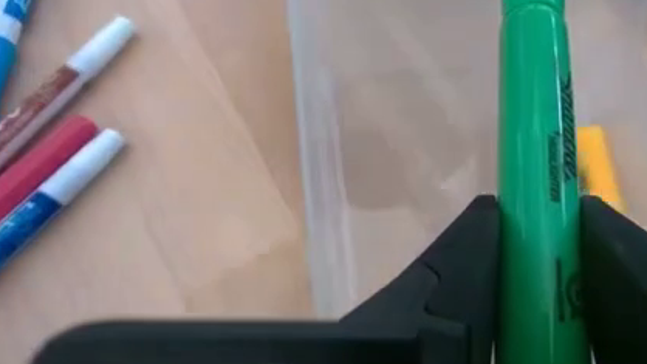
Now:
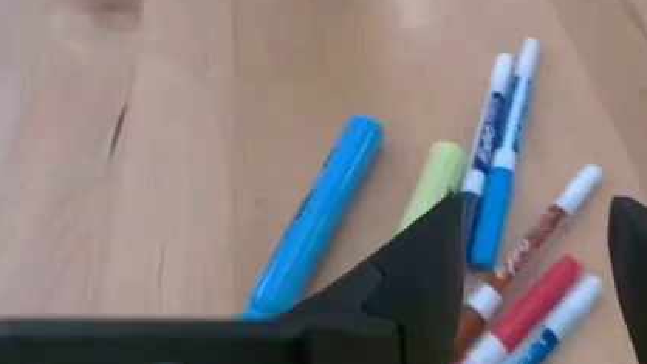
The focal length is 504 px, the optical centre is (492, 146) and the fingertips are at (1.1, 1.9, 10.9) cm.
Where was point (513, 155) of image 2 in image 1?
[7, 20]
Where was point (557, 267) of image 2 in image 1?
[65, 130]
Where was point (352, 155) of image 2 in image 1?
out of view
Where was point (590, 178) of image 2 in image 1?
[118, 33]
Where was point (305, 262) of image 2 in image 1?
out of view
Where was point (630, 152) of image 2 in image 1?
out of view
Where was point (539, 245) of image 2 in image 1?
[38, 110]
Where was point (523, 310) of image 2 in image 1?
[11, 181]
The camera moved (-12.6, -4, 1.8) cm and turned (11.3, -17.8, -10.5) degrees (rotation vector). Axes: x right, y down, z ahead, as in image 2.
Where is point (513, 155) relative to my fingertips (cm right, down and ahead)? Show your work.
In image 1: (7, 20)
Lens distortion: small
Without the rotation = (7, 20) rotated by (-11.3, 17.8, 10.5) degrees = (270, 82)
Shift in x = 270 - 513 = -243 px
Pixels from centre = 270 - 492 = -222 px
Depth = (focal length * move right - pixels from centre * move ahead) / shift = (504 * (-12.6) - (-222) * 1.8) / (-243) = (-6350.4 - (-399.6)) / (-243) = -5950.8 / (-243) = 24.5 cm
Right of the camera = (x - centre x) * depth / focal length = (513 - 492) * 24.5 / 504 = 1.0 cm
Down from the camera = (y - centre y) * depth / focal length = (155 - 146) * 24.5 / 504 = 0.4 cm
Offset = (right, down, depth) - fingertips = (1.0, 0.4, 24.5) - (1.1, 1.9, 10.9) = (-0.1, -1.5, 13.6) cm
Is that point where the fingertips would close? no
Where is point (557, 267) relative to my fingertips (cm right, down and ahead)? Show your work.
In image 1: (65, 130)
Lens distortion: small
Without the rotation = (65, 130) rotated by (-11.3, 17.8, 10.5) degrees = (283, 173)
Shift in x = 283 - 557 = -274 px
Pixels from centre = 283 - 492 = -209 px
Depth = (focal length * move right - pixels from centre * move ahead) / shift = (504 * (-12.6) - (-209) * 1.8) / (-274) = (-6350.4 - (-376.2)) / (-274) = -5974.2 / (-274) = 21.8 cm
Right of the camera = (x - centre x) * depth / focal length = (557 - 492) * 21.8 / 504 = 2.8 cm
Down from the camera = (y - centre y) * depth / focal length = (267 - 146) * 21.8 / 504 = 5.2 cm
Offset = (right, down, depth) - fingertips = (2.8, 5.2, 21.8) - (1.1, 1.9, 10.9) = (1.7, 3.3, 10.9) cm
Is that point where the fingertips would close? no
